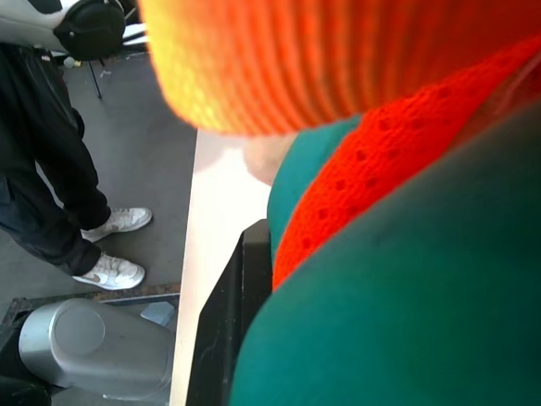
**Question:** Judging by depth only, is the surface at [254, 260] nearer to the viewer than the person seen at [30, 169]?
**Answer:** Yes.

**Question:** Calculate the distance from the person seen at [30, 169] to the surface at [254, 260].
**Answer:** Approx. 89.7 centimetres.

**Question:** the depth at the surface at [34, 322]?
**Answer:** Approx. 35.6 centimetres.

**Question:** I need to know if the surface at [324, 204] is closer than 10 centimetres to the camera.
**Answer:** Yes.

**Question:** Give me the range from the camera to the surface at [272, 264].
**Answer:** Approx. 7.4 centimetres.

